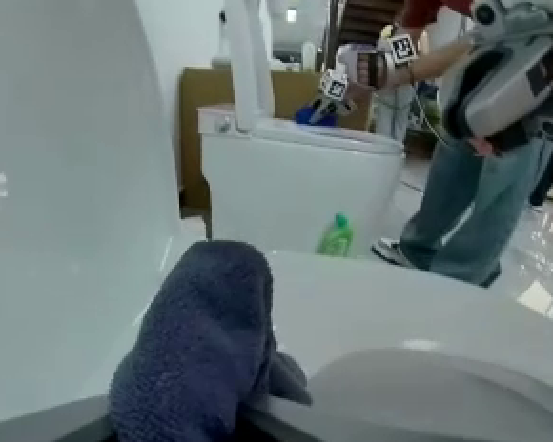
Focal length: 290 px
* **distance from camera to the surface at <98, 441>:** 2.0 in
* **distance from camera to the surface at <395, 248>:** 50.6 in
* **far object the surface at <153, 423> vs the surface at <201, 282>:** the surface at <201, 282>
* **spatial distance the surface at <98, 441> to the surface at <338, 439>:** 2.5 in
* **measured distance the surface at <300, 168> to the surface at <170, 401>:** 34.1 in
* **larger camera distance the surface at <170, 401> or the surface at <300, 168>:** the surface at <300, 168>
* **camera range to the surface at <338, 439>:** 2.7 in
